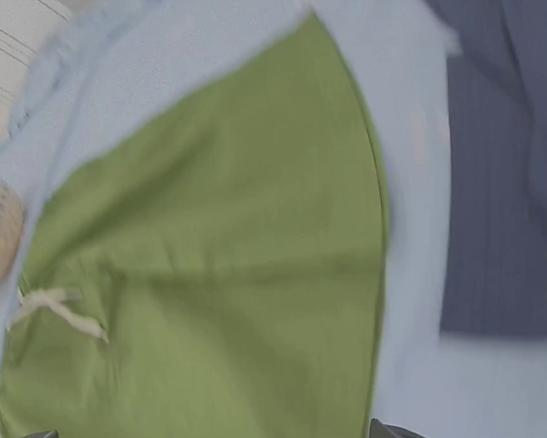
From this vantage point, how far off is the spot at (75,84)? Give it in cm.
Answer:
About 72.1 cm
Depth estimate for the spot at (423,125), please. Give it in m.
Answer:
About 0.219 m
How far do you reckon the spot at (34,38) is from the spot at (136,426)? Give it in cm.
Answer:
About 170.7 cm
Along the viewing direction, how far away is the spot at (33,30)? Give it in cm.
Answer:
About 116.2 cm
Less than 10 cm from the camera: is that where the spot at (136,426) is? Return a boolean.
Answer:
False
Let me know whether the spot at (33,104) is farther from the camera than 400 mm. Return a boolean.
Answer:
True
